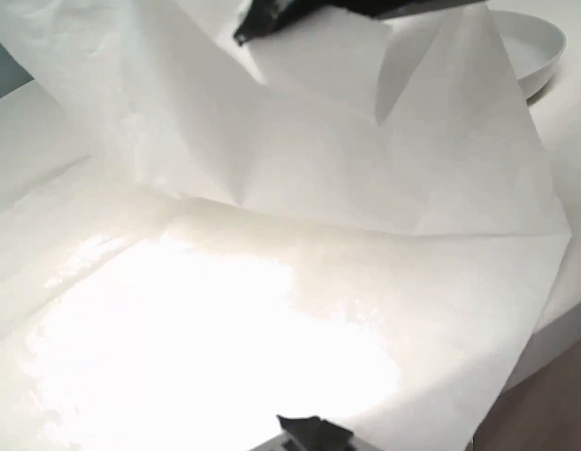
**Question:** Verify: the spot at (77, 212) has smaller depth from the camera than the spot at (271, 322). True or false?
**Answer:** false

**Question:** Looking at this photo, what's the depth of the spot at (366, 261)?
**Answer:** I'd say 17.1cm.

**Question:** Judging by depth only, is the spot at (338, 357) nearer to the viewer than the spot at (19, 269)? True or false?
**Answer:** true

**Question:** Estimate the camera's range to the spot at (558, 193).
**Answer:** Approximately 17.6cm.

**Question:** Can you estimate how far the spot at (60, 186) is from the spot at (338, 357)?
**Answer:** About 25.5cm.

